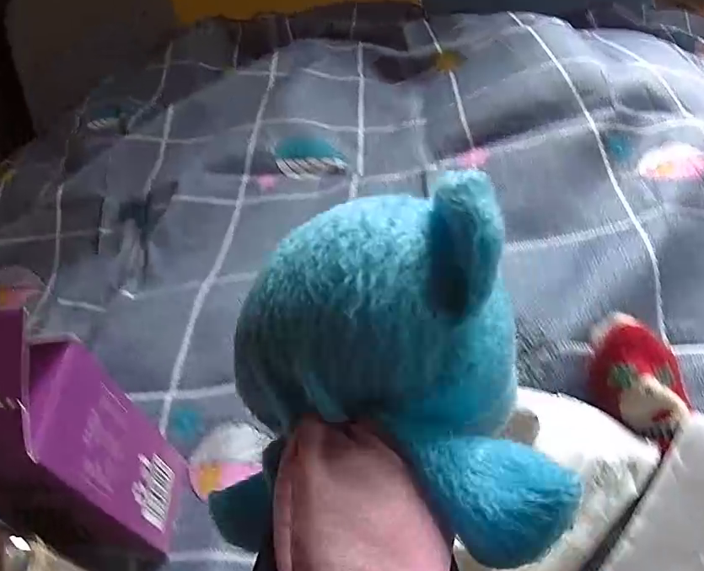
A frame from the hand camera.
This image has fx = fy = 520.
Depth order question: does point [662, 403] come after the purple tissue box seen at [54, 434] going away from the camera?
yes
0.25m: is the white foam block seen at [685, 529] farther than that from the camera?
no
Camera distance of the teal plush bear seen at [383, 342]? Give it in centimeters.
9.3
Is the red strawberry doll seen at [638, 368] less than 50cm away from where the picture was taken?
yes
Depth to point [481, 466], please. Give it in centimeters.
9.0
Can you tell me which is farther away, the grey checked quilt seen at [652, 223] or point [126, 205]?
point [126, 205]
